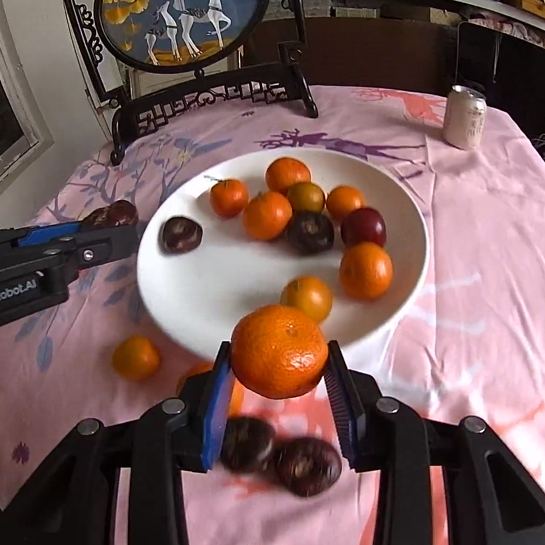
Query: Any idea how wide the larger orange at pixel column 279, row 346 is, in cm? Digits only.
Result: 3.6
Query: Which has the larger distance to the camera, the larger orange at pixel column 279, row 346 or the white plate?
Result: white plate
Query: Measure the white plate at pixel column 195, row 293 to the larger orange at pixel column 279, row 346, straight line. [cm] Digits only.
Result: 16.5
